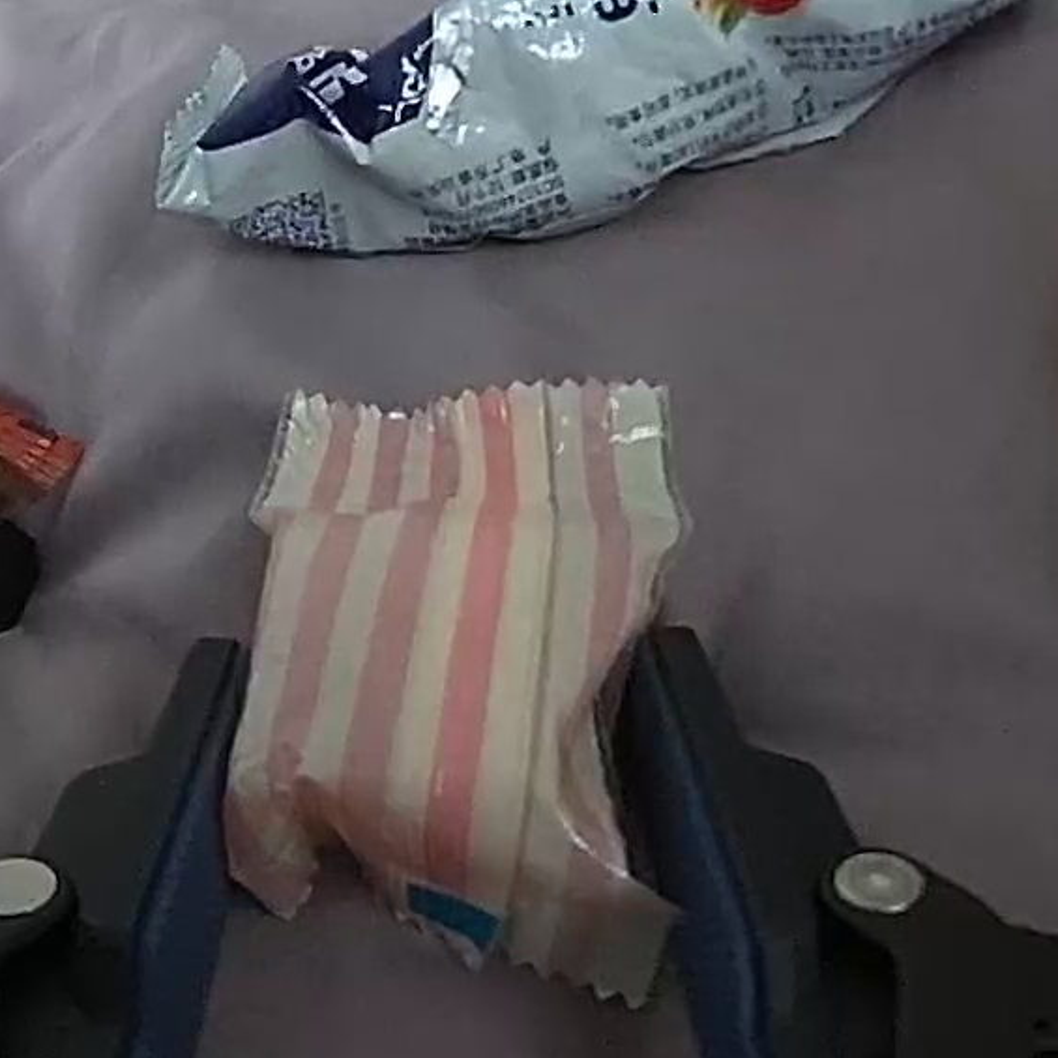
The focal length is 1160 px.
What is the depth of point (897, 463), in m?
0.112
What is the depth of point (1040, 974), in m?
0.064
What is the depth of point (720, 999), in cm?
6.9
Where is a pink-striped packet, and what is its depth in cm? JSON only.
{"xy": [448, 671], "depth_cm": 9.7}
